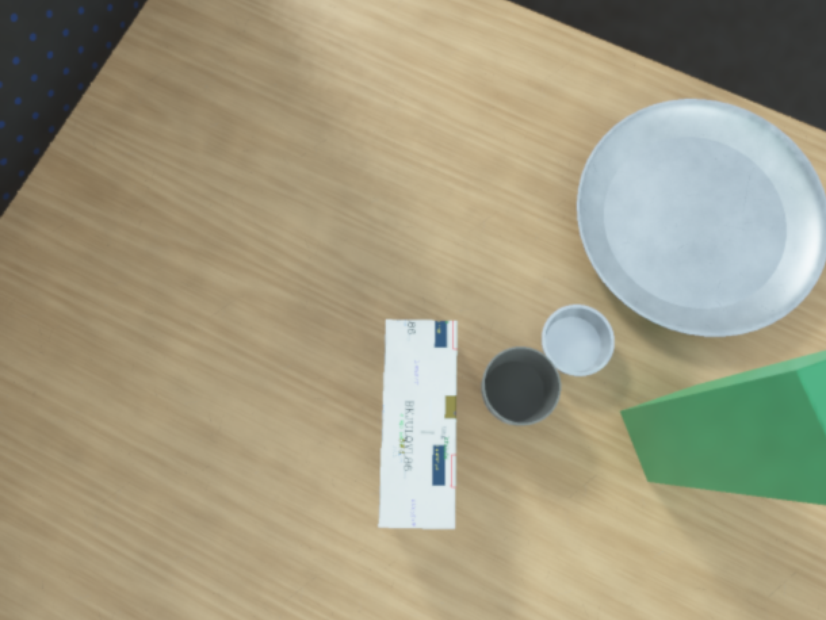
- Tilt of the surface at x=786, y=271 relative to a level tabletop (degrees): 23
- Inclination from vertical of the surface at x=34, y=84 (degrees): 0
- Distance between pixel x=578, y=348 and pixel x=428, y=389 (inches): 5.5
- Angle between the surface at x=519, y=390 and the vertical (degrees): 90
